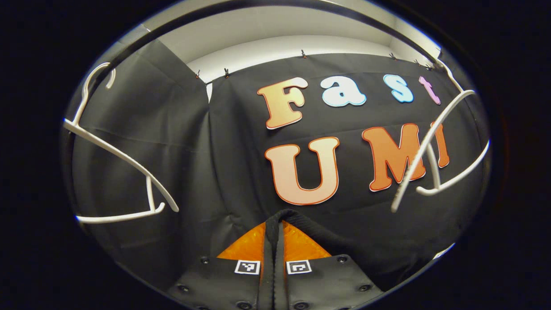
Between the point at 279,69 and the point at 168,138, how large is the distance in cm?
76.5

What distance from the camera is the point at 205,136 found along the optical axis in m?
0.735

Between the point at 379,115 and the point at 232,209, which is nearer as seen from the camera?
the point at 379,115

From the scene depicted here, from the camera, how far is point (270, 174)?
0.682 m

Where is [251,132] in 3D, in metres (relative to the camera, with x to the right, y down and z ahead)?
(-0.125, -0.133, 0.733)

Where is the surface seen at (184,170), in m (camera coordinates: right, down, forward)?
(-0.401, 0.076, 0.537)

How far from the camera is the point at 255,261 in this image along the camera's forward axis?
0.215 feet

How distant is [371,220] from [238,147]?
0.807 m

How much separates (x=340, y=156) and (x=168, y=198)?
612mm

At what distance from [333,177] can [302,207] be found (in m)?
0.209

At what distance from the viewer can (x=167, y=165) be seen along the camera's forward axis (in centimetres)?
44.9

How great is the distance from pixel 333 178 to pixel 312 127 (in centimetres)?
27.4

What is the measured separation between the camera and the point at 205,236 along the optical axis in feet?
1.610

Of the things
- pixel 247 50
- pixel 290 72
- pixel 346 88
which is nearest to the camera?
pixel 346 88

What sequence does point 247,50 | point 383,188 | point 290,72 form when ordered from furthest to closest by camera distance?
1. point 247,50
2. point 290,72
3. point 383,188

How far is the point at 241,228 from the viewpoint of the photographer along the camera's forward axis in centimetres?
65.0

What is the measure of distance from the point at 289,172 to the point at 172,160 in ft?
1.708

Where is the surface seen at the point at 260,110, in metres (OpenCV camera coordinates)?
(-0.082, -0.267, 0.725)

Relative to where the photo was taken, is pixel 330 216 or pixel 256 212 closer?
pixel 330 216

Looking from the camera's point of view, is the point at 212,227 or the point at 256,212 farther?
the point at 256,212

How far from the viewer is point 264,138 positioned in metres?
0.699

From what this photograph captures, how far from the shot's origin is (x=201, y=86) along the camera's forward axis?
0.811m

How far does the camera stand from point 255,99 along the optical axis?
2.455 ft
